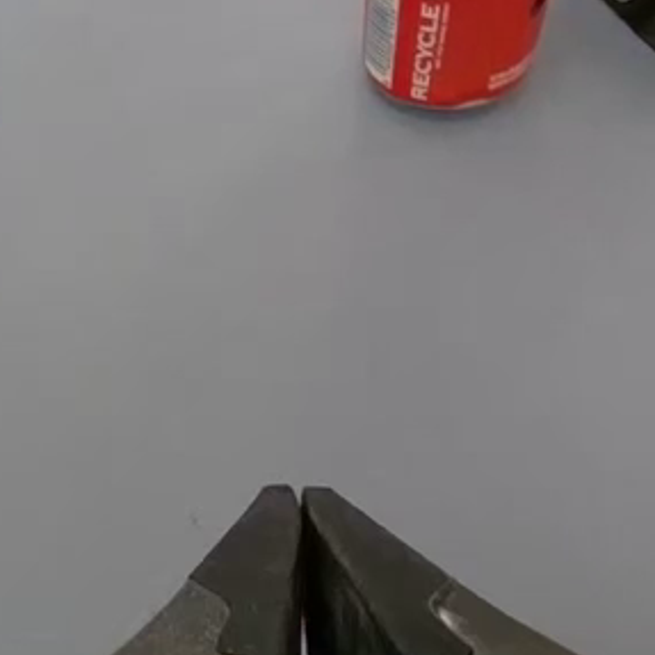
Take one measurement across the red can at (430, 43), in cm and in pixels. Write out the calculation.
True size ≈ 6.0 cm
Opposite edges: (366, 43), (535, 43)
Apparent size = 535 − 366 = 169 px
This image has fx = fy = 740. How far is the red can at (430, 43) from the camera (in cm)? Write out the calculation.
Distance from the camera = focal length × true size ÷ apparent size = 740 × 6.0 ÷ 169 = 26.3 cm
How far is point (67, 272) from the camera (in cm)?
26.6
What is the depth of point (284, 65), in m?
0.310
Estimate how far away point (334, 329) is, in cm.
24.2
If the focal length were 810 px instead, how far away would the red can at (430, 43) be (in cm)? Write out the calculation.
Distance from the camera = focal length × true size ÷ apparent size = 810 × 6.0 ÷ 169 = 28.8 cm
